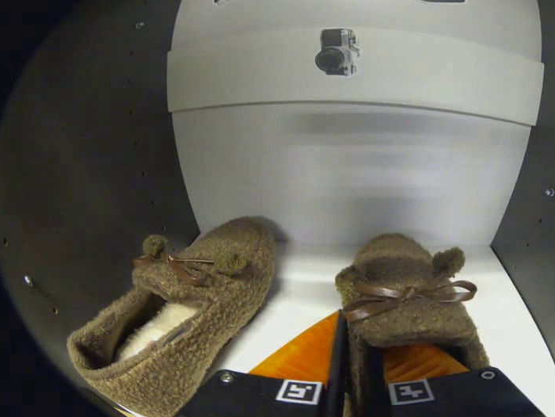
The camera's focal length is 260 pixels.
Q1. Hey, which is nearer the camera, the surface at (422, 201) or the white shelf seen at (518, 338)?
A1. the white shelf seen at (518, 338)

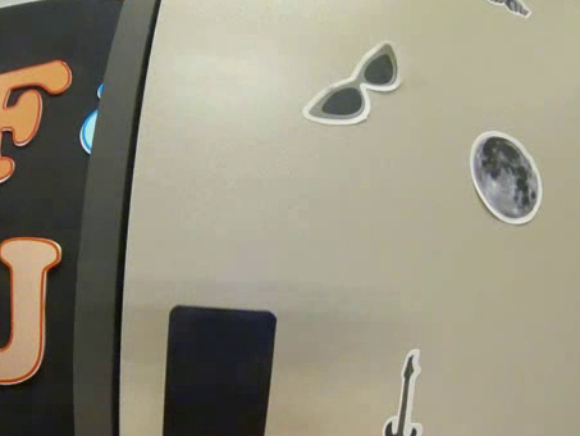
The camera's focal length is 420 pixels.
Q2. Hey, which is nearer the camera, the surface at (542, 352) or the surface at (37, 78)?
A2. the surface at (542, 352)

